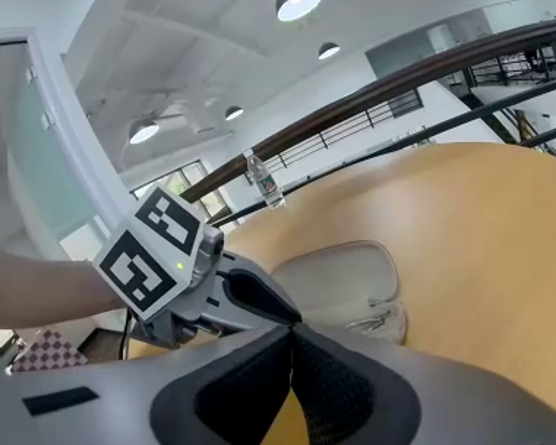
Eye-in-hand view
- The case at 334,270 — depth? Answer in feet. Number only.
= 0.8
- What's the distance to the surface at 142,123 from the camera position? Answer in feet. Number only.
= 9.3
- The surface at 324,152 vs the surface at 111,215: is the first one farther from the camera? Reply YES or NO.
= YES
- Checking: how far is the surface at 152,49 from my camera right now? Answer in feet. Number only.
= 9.1
- How far off is the surface at 245,28 from whoever took this picture? Answer in feet. Number only.
= 11.4
- depth from camera for the surface at 436,322
Answer in feet. Number only.
= 0.5
